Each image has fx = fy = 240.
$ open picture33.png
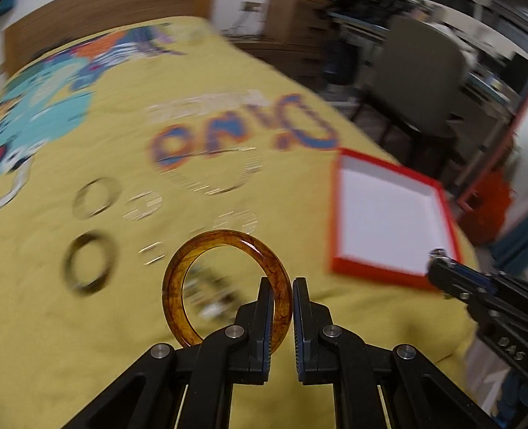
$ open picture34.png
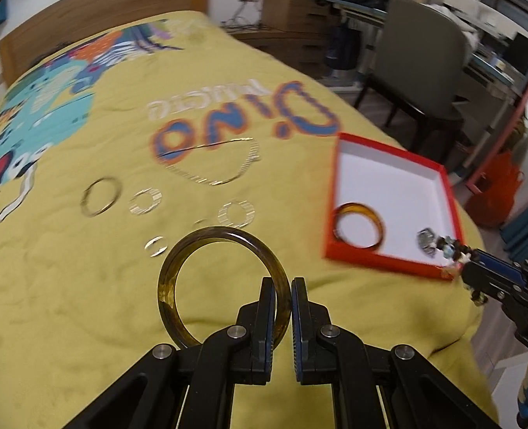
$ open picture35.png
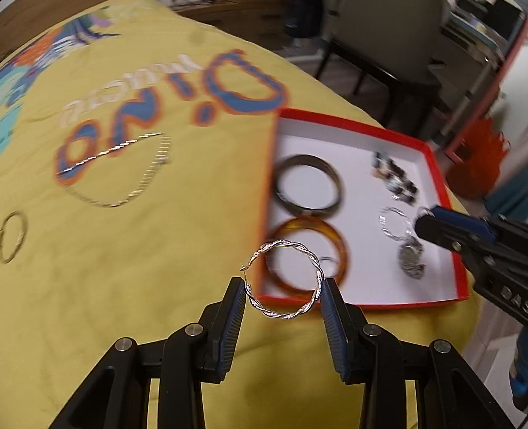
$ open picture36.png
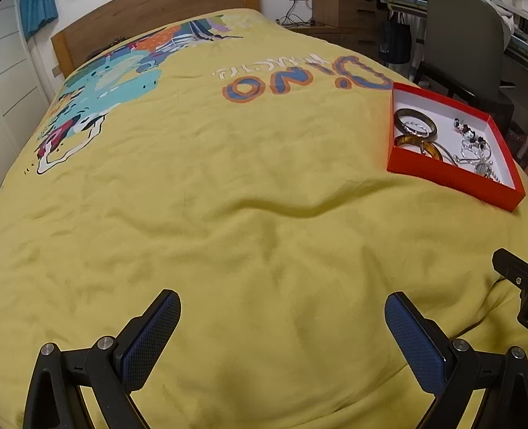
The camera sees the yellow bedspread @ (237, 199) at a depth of 240 mm.
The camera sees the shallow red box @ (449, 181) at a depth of 217 mm.
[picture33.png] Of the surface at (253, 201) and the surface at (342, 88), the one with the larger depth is the surface at (342, 88).
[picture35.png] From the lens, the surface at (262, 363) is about 158 mm away.
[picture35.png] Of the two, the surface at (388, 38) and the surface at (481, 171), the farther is the surface at (481, 171).
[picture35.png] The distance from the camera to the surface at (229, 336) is 81 mm.
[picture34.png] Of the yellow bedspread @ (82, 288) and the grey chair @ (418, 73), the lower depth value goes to the yellow bedspread.
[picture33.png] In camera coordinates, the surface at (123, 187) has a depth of 302 mm.
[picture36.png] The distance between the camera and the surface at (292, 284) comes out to 179 mm.
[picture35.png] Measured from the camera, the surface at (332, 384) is 150 mm away.
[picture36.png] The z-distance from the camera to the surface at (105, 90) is 648 mm.
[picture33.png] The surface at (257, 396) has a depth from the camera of 171 mm.
